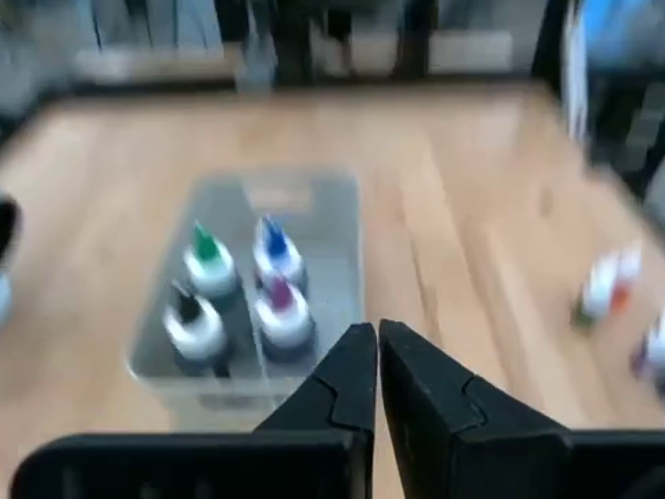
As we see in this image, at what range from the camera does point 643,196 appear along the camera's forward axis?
0.477 m

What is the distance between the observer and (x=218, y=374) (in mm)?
253

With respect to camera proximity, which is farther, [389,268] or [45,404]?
[389,268]

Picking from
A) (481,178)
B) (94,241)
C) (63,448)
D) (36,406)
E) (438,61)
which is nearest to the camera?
(63,448)

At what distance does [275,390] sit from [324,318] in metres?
0.129

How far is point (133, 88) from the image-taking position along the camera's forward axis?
2.207ft

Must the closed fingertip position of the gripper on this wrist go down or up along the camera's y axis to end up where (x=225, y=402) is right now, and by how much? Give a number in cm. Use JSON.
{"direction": "down", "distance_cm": 6.7}

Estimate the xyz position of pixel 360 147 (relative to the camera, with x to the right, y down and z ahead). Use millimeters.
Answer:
(36, -127, 562)

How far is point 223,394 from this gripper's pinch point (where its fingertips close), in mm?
164

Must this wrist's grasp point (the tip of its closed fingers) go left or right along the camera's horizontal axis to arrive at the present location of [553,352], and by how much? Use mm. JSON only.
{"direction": "right", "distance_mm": 159}

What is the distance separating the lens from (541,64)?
64.2 cm

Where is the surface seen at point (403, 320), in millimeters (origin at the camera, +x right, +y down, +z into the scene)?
(58, 58, 367)

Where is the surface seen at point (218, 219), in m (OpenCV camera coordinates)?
(-0.100, -0.026, 0.394)

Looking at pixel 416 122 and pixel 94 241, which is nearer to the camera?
pixel 94 241

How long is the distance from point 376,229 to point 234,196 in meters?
0.144

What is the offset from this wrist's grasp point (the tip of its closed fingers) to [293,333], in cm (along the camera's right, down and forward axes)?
(-3.2, 2.6, 13.6)

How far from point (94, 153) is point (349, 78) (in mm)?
366

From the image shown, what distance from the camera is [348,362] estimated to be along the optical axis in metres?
0.081

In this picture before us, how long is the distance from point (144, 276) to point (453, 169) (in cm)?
35.2

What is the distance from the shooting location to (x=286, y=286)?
236 millimetres

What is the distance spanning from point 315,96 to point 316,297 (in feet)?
1.291

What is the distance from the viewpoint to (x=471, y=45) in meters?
0.763

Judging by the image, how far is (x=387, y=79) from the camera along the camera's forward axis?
2.182 feet

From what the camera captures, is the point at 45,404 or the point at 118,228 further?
the point at 118,228

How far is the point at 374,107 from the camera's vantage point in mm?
639

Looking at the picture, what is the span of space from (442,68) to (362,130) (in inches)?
8.22

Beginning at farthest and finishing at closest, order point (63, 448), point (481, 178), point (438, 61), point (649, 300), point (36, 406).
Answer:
point (438, 61), point (481, 178), point (649, 300), point (36, 406), point (63, 448)
